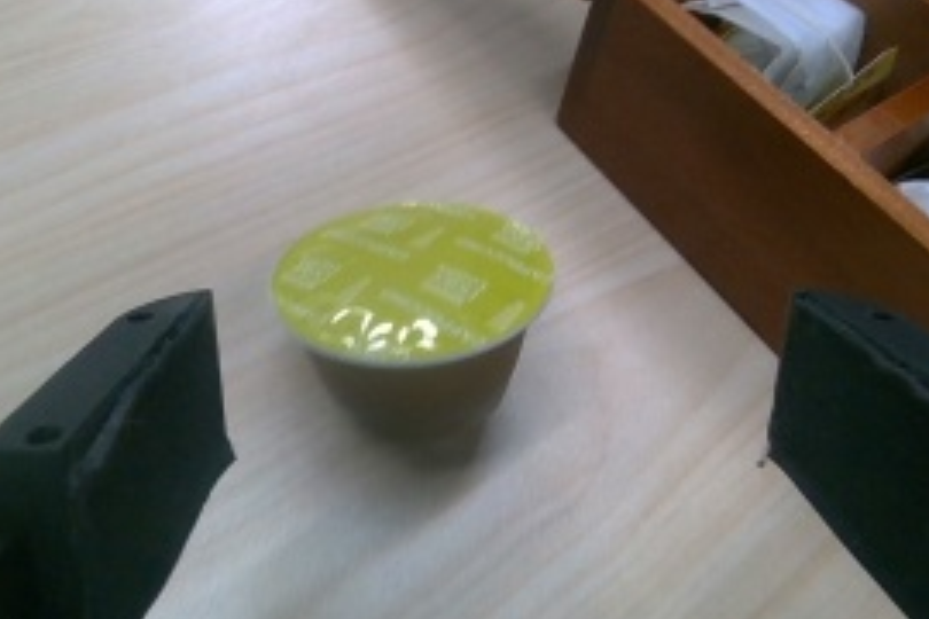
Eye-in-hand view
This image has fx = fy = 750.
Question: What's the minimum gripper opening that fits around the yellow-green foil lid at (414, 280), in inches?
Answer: Around 2 inches.

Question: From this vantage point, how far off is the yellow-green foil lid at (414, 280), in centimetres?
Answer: Around 14 centimetres.

